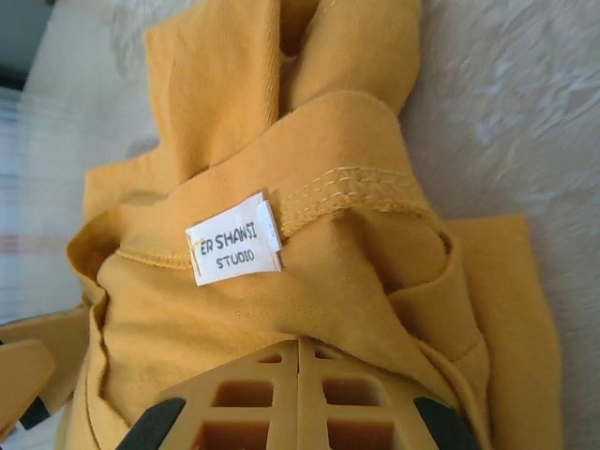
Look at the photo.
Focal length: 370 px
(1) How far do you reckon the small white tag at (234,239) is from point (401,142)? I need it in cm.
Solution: About 4.5 cm, straight-line.
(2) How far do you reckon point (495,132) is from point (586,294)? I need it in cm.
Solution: About 3.7 cm, straight-line.
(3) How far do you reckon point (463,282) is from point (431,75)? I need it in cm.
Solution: About 5.2 cm, straight-line.
